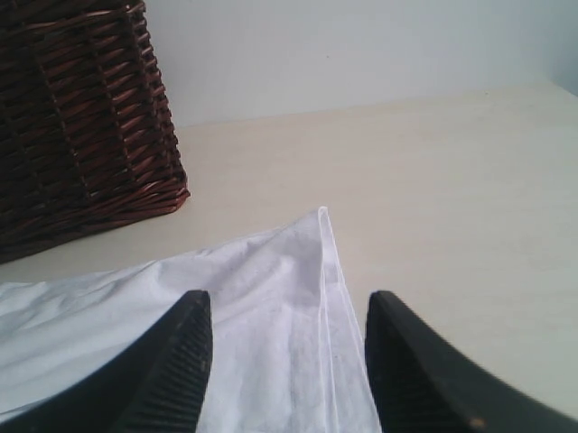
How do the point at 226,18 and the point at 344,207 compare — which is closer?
the point at 344,207

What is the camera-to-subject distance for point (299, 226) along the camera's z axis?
1.451 ft

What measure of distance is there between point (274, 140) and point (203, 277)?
0.266 meters

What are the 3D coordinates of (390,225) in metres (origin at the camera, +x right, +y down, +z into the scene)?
(0.099, 0.027, 0.428)

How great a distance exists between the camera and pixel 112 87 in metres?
0.404

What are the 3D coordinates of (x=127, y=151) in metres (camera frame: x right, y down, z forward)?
(-0.156, -0.046, 0.439)

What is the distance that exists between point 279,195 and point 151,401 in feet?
1.390

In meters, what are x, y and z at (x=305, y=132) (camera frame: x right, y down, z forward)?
(0.025, -0.092, 0.619)

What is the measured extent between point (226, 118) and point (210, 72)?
73mm

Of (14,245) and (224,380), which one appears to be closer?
(224,380)

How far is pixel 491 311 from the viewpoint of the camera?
333 mm

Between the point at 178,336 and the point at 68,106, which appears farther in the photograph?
the point at 68,106

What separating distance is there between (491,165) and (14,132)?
18.73 inches

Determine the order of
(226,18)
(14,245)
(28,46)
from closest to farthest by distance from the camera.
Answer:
(28,46) < (14,245) < (226,18)

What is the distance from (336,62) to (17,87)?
1.316 feet

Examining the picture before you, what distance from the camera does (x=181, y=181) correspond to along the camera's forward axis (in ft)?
1.608

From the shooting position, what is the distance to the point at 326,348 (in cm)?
32.2

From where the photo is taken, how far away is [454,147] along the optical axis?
21.29 inches

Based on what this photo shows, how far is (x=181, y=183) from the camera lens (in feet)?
1.607

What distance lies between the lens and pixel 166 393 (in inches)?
3.17

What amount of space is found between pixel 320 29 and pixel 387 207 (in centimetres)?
28.5

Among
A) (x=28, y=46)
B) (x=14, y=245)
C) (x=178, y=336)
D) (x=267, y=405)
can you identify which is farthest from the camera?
(x=14, y=245)

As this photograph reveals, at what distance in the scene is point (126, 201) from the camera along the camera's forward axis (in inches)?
18.27
